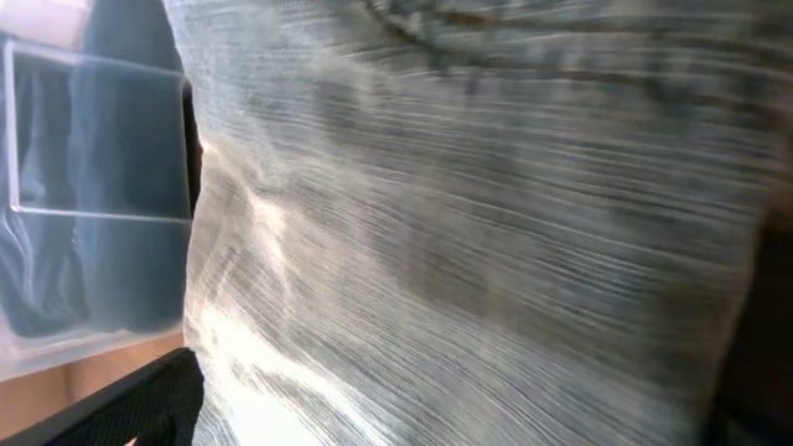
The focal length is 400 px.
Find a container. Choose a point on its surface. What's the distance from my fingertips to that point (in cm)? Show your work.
Where the fingertips would meet: pixel (392, 369), depth ≈ 9.5 cm
Container: pixel (94, 193), depth ≈ 23.1 cm
Ahead = object depth - fingertip depth = 23.1 - 9.5 = 13.6 cm
Right of the fingertips ≈ -17.2 cm
Down from the fingertips ≈ -5.1 cm
Distance = √(ahead² + right² + down²) = √(13.6² + (-17.2)² + (-5.1)²) = 22.5 cm
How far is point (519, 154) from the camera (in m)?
0.067
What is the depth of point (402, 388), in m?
0.096
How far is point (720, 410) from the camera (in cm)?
6.0
